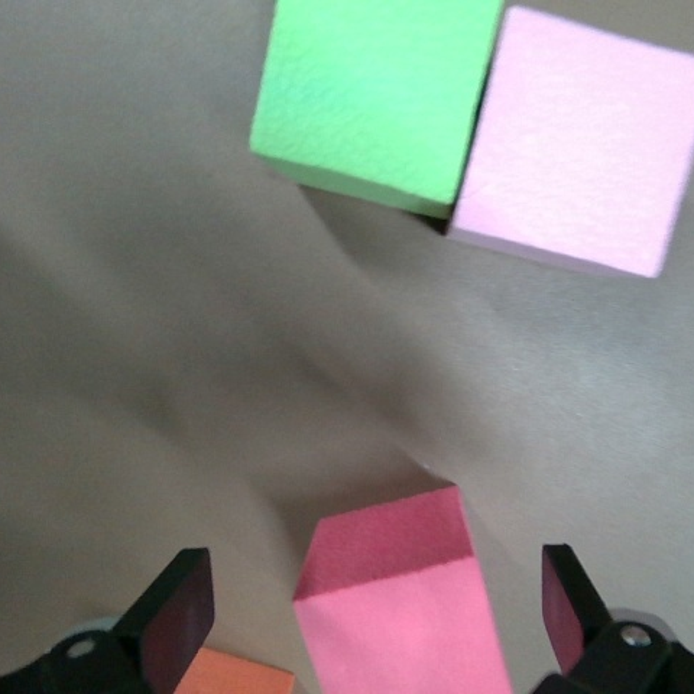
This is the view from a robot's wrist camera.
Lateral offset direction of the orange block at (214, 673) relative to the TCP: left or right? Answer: left
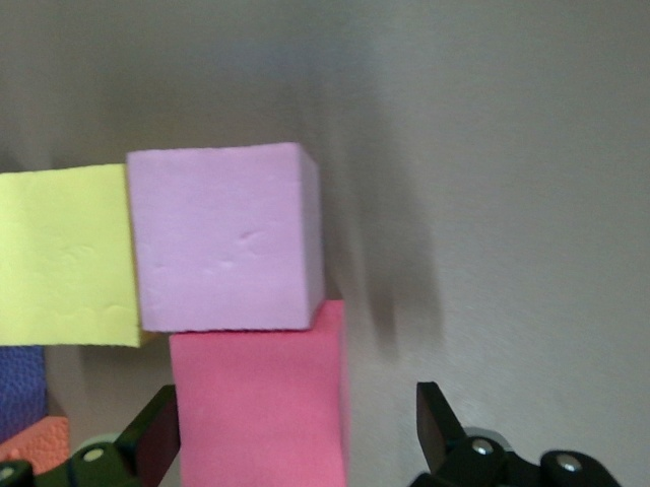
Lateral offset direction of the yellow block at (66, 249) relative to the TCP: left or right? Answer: left
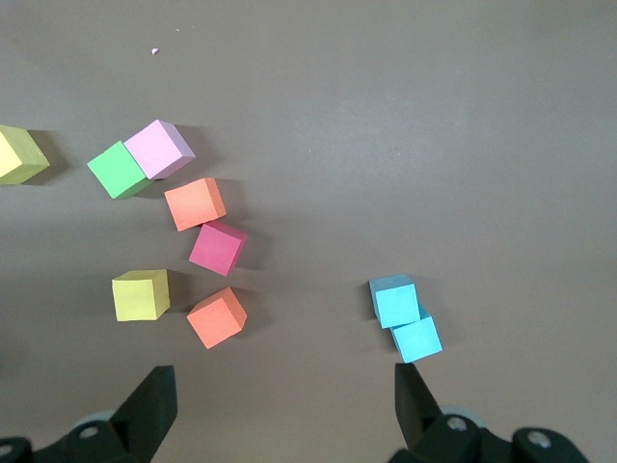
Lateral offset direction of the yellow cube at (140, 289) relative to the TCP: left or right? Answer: left
